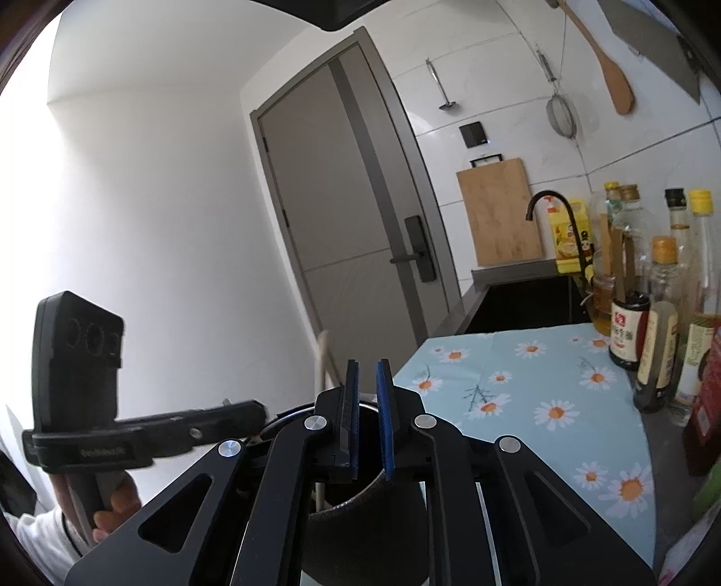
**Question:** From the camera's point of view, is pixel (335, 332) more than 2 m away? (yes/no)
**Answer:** no

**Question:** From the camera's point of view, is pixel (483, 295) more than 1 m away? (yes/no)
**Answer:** no

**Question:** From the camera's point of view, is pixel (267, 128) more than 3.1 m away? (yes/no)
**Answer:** no

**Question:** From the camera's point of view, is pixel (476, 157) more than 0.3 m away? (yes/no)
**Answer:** yes

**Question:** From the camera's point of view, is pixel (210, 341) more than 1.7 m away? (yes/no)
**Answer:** no

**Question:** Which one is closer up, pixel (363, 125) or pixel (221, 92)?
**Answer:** pixel (363, 125)

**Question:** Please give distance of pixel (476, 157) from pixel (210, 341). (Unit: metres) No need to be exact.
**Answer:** 1.4 m

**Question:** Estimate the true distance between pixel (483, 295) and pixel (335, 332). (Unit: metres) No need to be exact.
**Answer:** 1.0 m

